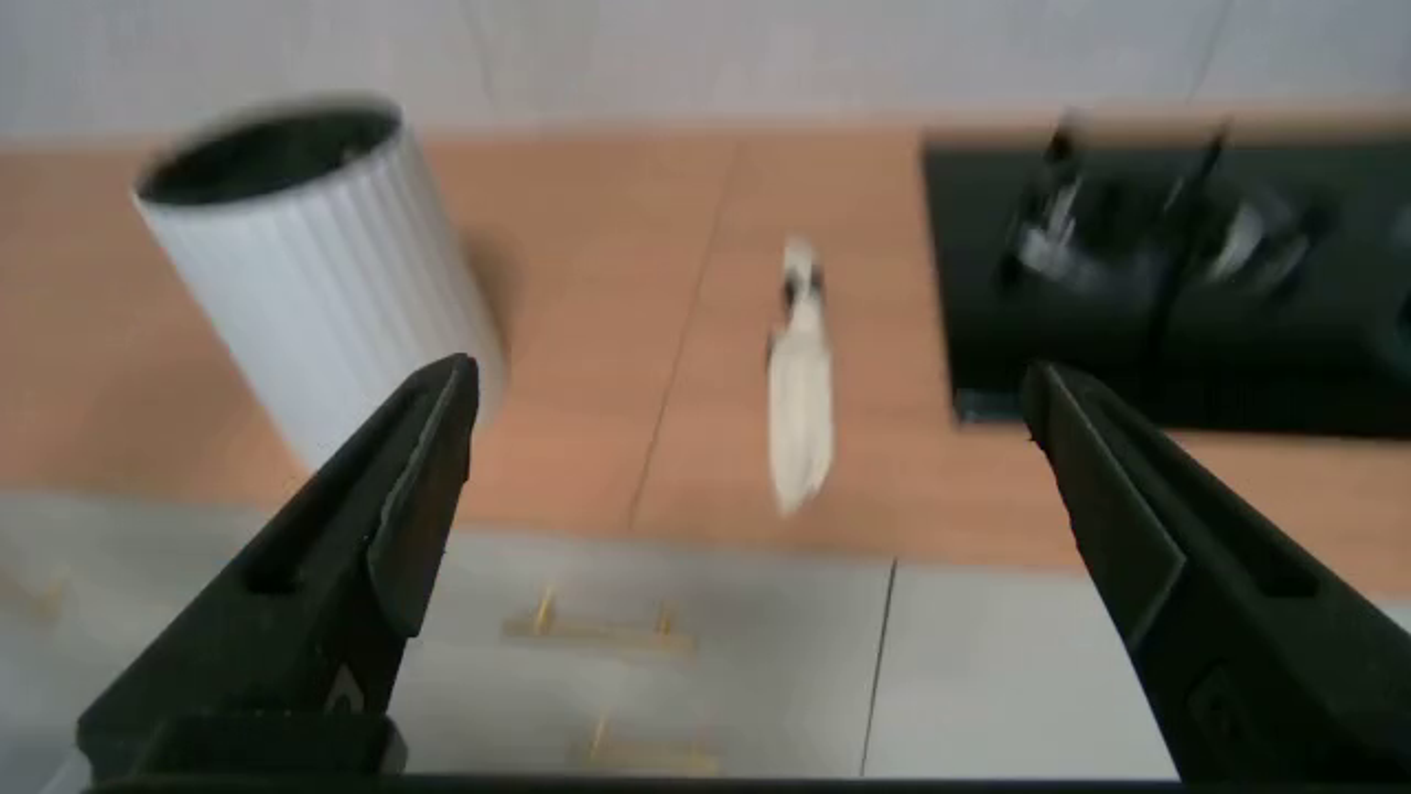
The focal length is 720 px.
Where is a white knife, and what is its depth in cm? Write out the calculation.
Position in the image: (801, 380)
Endpoints: (768, 376), (832, 376)
Apparent size = 832 − 768 = 64 px
True size ≈ 4.6 cm
Depth = focal length × true size ÷ apparent size = 720 × 4.6 ÷ 64 = 51.7 cm
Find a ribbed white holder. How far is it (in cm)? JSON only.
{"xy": [318, 279], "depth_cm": 38.7}
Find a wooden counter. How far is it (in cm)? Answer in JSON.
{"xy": [594, 243], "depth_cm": 67.5}
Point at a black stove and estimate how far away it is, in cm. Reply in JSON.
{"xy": [1193, 287], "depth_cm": 54.5}
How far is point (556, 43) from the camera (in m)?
0.836
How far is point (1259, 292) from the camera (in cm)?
53.4
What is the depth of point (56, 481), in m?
0.527
